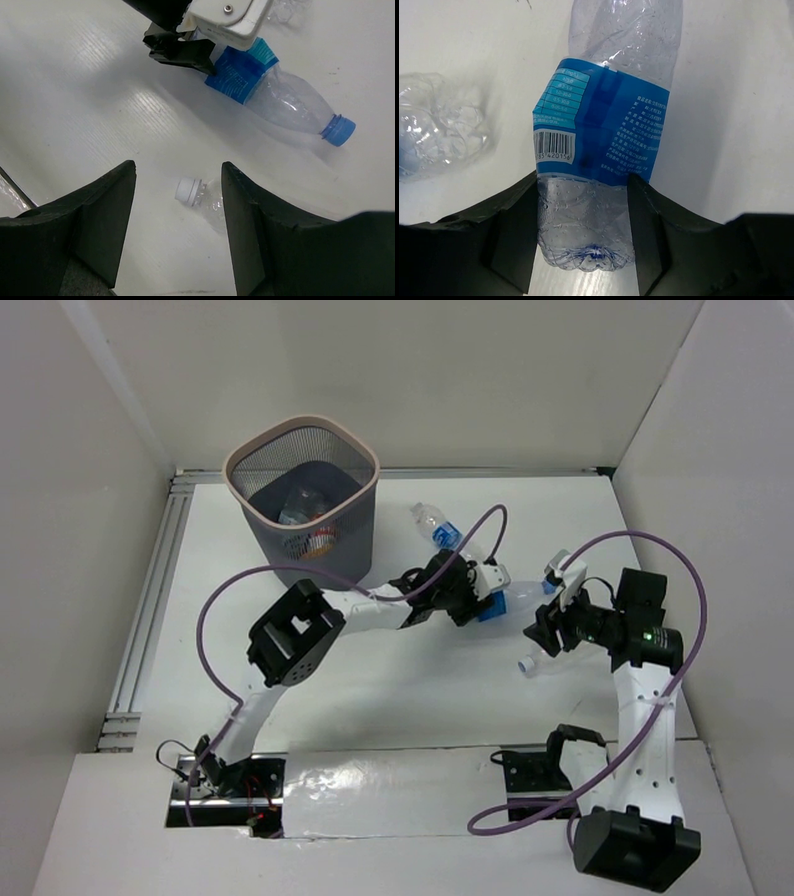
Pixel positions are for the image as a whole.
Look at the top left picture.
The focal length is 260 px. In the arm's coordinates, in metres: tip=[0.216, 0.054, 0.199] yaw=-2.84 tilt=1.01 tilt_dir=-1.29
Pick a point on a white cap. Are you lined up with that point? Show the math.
White cap: pixel (190, 191)
Spot straight below the gripper: (179, 169)
Error right in the picture ≈ 0.012 m
Error up in the picture ≈ -0.023 m
Picture right, in the arm's axes = (cos(yaw), sin(yaw)) = (cos(-2.84), sin(-2.84)) = (-0.955, -0.297)
Picture up, in the arm's axes = (-sin(yaw), cos(yaw)) = (0.297, -0.955)
Move = error right × picture right + error up × picture up = 0.012 × (-0.955, -0.297) + (-0.023) × (0.297, -0.955) = (-0.018, 0.018) m
Target = tip + move = (0.216, 0.054) + (-0.018, 0.018) = (0.198, 0.072) m
Distance to move = √((-0.018)² + 0.018²) = 0.025 m
Lined up (within 0.02 m)? 0.025 ≥ 0.02, so no
